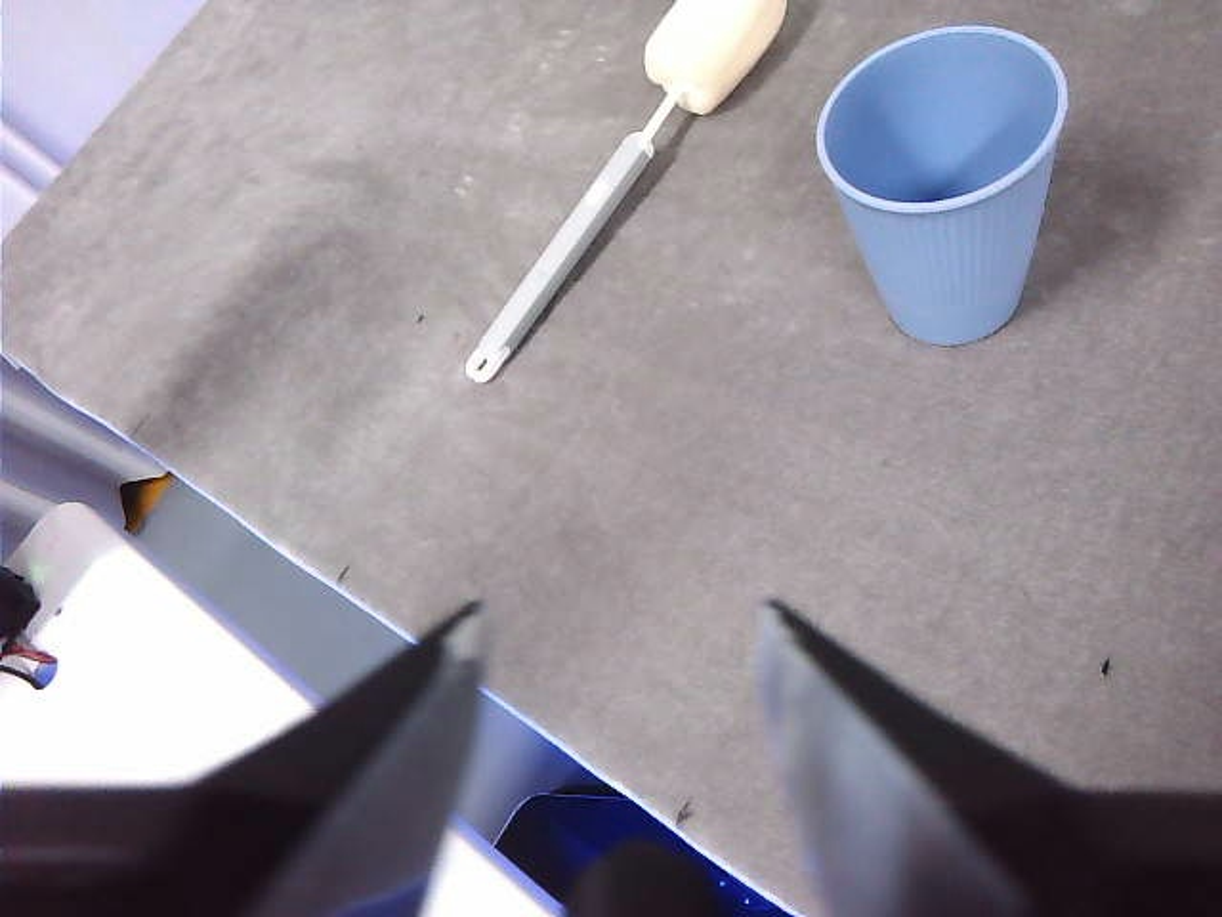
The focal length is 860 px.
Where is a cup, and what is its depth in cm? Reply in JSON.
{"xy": [949, 182], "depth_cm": 36.9}
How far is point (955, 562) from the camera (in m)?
0.337
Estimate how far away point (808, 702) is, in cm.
10.9
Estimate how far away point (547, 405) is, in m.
0.447
